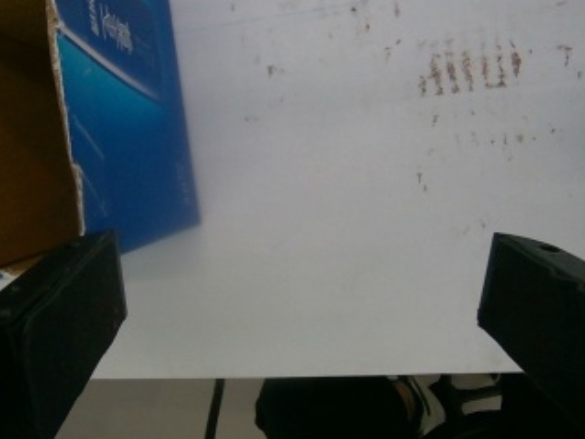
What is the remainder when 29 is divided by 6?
The remainder is 5.

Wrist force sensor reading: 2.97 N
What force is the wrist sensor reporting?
2.97 N

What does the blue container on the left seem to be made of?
Printed cardboard

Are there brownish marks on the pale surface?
Yes, there are brownish marks scattered on it.

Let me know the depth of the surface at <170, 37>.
12.1 inches.

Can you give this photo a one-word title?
Tabletop

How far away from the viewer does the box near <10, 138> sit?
9.7 inches.

